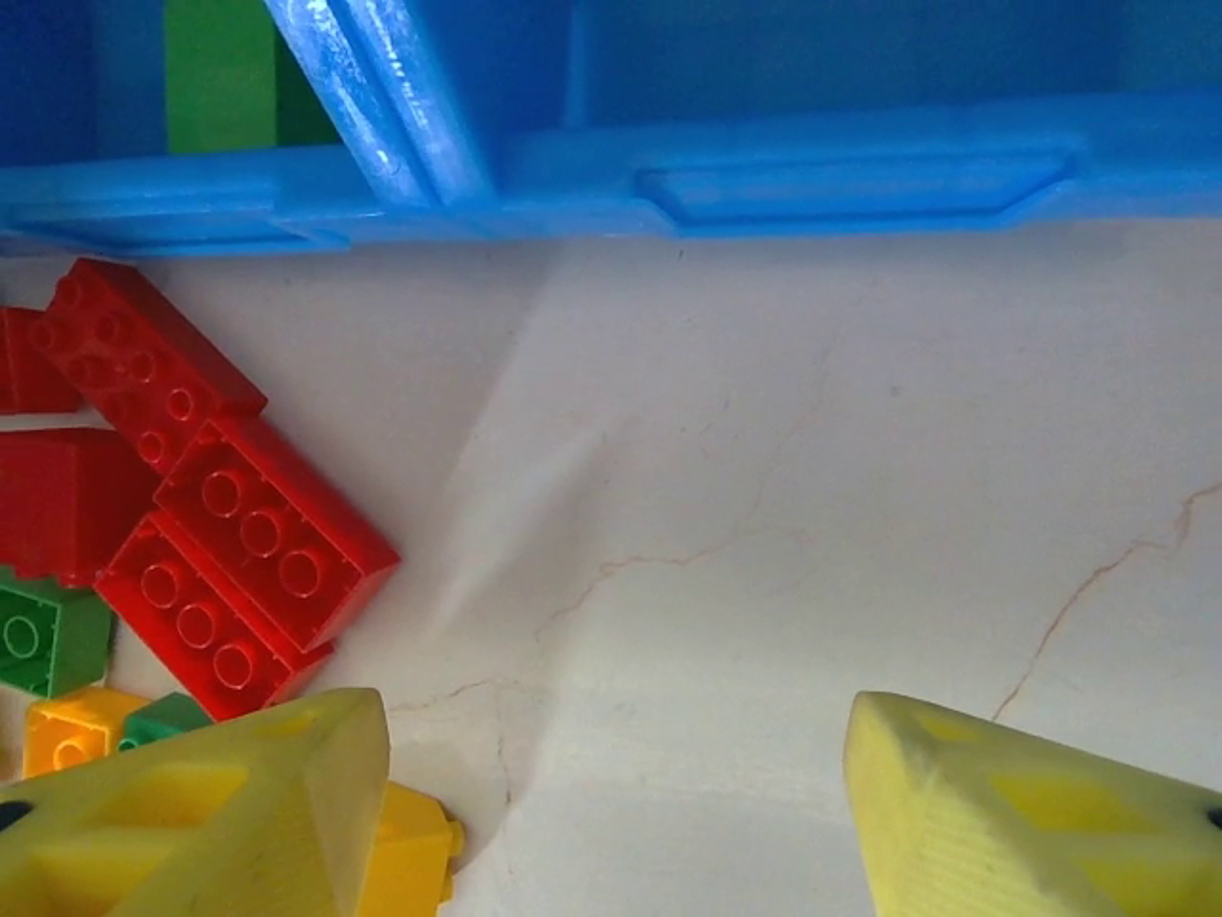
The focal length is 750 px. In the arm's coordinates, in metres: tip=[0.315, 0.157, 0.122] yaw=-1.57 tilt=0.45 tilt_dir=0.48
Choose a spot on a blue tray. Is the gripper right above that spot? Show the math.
Blue tray: pixel (764, 182)
Spot straight below the gripper: (704, 558)
Offset right in the image ≈ 0.016 m
Offset up in the image ≈ 0.082 m
Image right, in the arm's axes = (cos(yaw), sin(yaw)) = (cos(-1.57), sin(-1.57)) = (0.001, -1.000)
Image up, in the arm's axes = (-sin(yaw), cos(yaw)) = (1.000, 0.001)
Move = offset right × image right + offset up × image up = 0.016 × (0.001, -1.000) + 0.082 × (1.000, 0.001) = (0.082, -0.016) m
New position = tip + move = (0.315, 0.157) + (0.082, -0.016) = (0.397, 0.141) m
Length of the move = √(0.082² + (-0.016)²) = 0.084 m
Lined up (within 0.02 m)? 0.084 ≥ 0.02, so no
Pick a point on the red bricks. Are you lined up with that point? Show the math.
Red bricks: pixel (210, 516)
Spot straight below the gripper: (704, 558)
Offset right in the image ≈ -0.136 m
Offset up in the image ≈ 0.008 m
Image right, in the arm's axes = (cos(yaw), sin(yaw)) = (cos(-1.57), sin(-1.57)) = (0.001, -1.000)
Image up, in the arm's axes = (-sin(yaw), cos(yaw)) = (1.000, 0.001)
Move = offset right × image right + offset up × image up = -0.136 × (0.001, -1.000) + 0.008 × (1.000, 0.001) = (0.008, 0.136) m
New position = tip + move = (0.315, 0.157) + (0.008, 0.136) = (0.323, 0.293) m
Length of the move = √(0.008² + 0.136²) = 0.136 m
Lined up (within 0.02 m)? 0.136 ≥ 0.02, so no
